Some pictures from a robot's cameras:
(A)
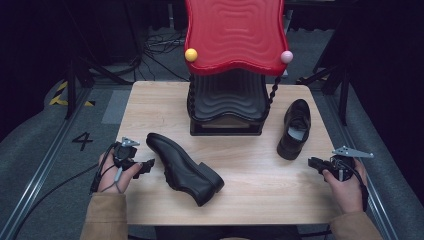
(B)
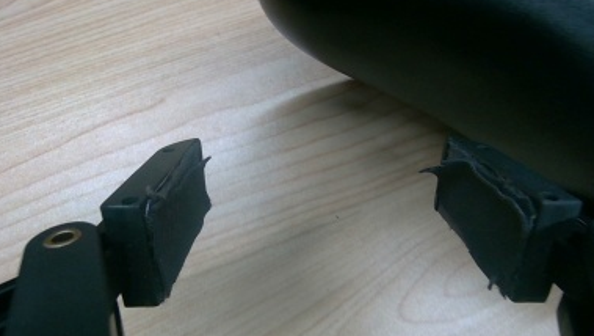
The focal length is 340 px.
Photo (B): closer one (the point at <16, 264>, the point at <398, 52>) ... the point at <398, 52>
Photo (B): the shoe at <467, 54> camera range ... 4 inches
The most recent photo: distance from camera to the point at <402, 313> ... 5 inches
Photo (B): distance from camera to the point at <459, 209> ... 4 inches
